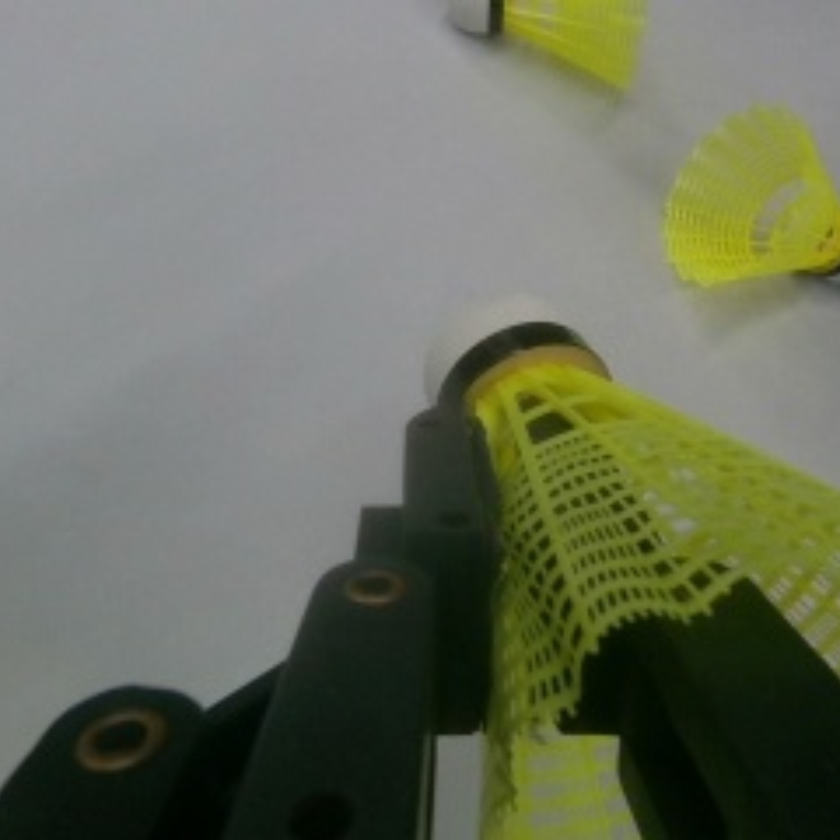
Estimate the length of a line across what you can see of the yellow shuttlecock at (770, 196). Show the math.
Physical size ≈ 5.7 cm
Edges: (768, 106), (772, 271)
Size in pixels = √((772 - 768)² + (271 - 106)²) = 165 px
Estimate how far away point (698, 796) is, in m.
0.061
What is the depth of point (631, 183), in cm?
30.9
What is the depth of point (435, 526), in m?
0.081
